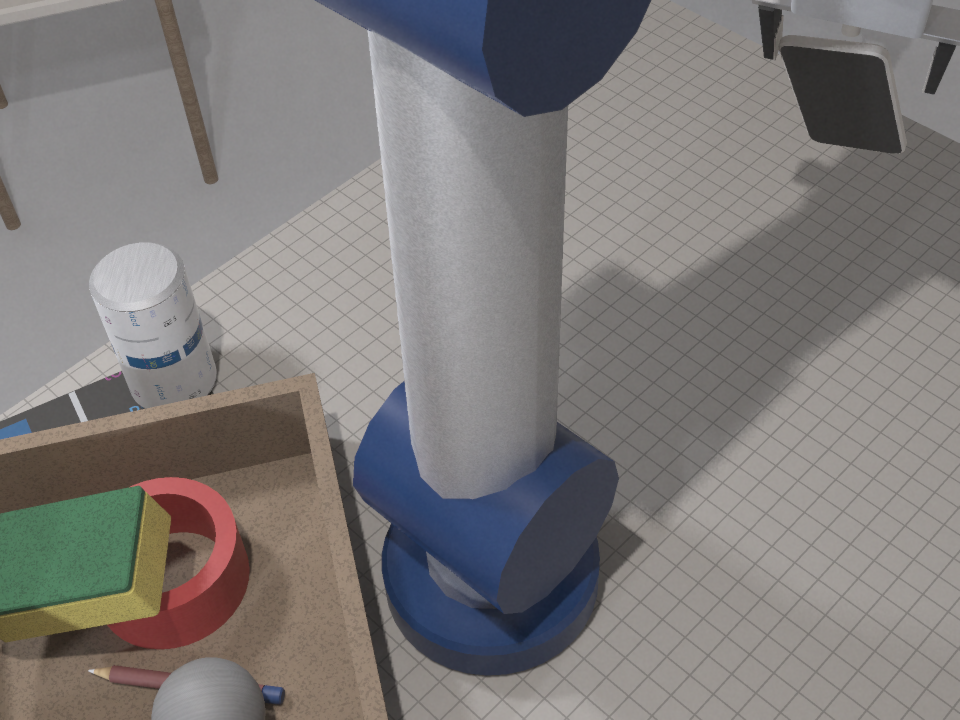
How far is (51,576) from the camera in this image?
2.502 ft

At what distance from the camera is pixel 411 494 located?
2.397ft

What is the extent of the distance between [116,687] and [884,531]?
0.518m

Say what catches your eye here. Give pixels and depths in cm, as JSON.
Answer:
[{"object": "phone", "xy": [845, 92], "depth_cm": 89.3}]

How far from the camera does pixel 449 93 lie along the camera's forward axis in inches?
19.63

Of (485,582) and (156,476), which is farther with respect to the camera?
(156,476)

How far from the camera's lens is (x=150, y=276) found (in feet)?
2.883

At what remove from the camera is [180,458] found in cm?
89.3

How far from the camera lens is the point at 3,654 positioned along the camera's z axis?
830 mm

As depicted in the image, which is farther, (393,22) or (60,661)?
(60,661)

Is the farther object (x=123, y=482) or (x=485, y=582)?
(x=123, y=482)

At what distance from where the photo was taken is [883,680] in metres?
0.797

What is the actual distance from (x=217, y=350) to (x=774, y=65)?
58.7 centimetres

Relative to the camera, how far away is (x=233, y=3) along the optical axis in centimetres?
285.5

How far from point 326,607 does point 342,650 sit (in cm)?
3.4

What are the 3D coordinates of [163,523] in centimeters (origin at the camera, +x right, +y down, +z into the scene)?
(-19.9, 10.3, 80.1)

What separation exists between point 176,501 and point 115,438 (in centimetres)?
6.0

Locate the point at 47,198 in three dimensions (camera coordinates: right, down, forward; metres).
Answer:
(-0.836, -0.312, 2.462)
